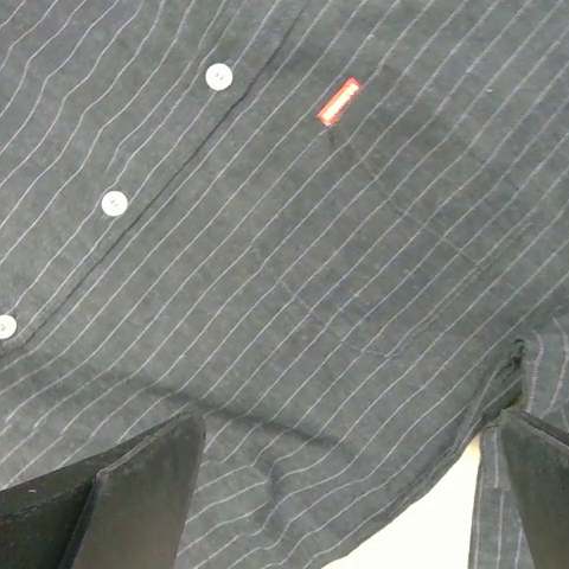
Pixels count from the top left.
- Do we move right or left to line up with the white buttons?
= left
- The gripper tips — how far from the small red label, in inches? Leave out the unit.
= 6.4
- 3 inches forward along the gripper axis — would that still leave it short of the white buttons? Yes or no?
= yes
